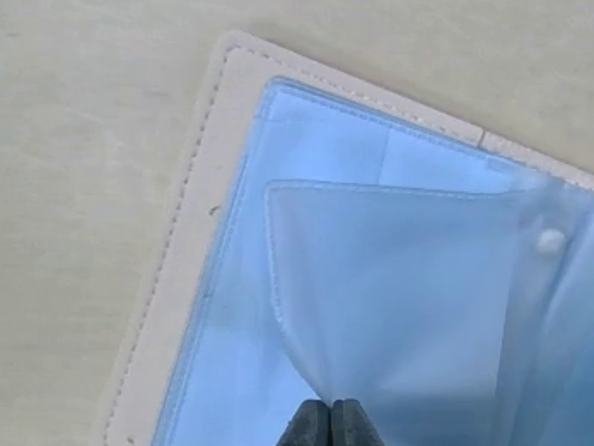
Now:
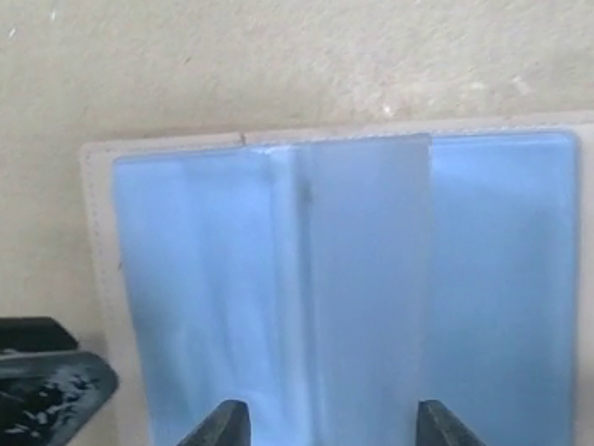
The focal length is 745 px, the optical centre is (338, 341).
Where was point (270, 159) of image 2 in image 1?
moved
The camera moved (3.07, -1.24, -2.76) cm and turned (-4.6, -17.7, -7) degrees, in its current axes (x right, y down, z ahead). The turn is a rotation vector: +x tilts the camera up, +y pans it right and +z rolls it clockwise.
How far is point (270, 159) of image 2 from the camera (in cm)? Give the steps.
In image 1: it moved, so can't triangulate
Depth: about 19.6 cm
